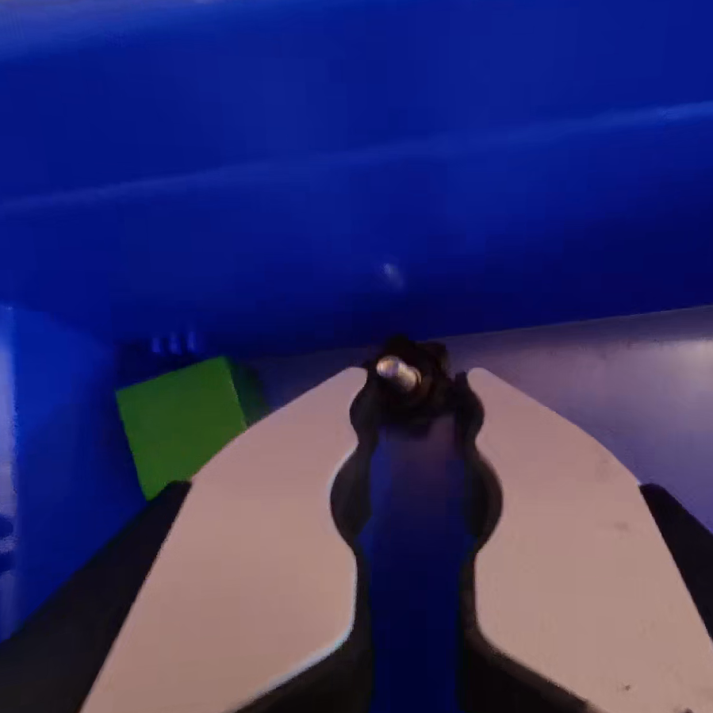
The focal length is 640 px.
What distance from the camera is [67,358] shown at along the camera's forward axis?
0.14 metres

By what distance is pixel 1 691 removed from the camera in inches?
2.62

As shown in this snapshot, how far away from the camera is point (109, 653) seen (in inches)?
2.74

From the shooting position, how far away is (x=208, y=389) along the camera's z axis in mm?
138

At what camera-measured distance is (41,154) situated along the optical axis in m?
0.09

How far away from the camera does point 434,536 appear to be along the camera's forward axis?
5.86 inches

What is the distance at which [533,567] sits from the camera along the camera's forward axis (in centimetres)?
7.7

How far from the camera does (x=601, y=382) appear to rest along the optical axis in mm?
150

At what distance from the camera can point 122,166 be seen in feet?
0.30
